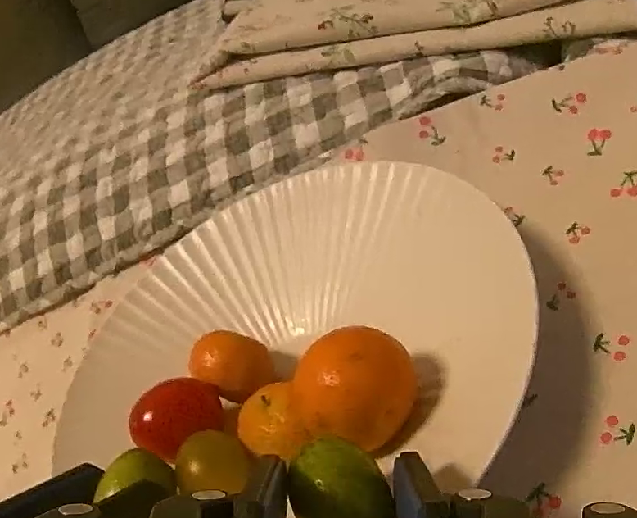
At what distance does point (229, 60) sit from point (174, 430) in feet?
0.893

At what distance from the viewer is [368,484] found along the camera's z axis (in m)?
0.126

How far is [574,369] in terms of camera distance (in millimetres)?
201

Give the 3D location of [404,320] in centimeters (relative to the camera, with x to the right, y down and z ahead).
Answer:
(3.4, 2.4, 24.2)

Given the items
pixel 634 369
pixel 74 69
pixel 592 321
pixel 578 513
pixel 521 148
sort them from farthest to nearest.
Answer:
pixel 74 69
pixel 521 148
pixel 592 321
pixel 634 369
pixel 578 513

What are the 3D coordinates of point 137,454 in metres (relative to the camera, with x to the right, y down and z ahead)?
(-0.063, 0.066, 0.197)

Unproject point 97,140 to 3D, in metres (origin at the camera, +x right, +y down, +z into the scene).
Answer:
(-0.176, -0.097, 0.463)

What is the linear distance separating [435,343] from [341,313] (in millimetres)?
57

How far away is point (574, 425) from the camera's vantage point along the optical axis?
0.186m

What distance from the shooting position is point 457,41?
1.107 ft

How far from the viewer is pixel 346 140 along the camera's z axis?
34.8 cm

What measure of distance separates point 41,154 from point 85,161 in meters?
0.092

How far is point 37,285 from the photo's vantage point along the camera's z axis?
420mm

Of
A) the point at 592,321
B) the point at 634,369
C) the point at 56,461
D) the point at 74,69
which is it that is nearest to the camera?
the point at 634,369

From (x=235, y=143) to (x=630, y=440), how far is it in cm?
29.0

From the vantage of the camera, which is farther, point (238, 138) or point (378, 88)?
point (238, 138)

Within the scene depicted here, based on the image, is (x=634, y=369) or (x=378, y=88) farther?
(x=378, y=88)

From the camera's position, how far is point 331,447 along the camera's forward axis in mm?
132

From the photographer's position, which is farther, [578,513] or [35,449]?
[35,449]

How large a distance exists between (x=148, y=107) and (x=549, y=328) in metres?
0.360

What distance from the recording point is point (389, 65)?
1.185ft

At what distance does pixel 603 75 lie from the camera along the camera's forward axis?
28.1 cm
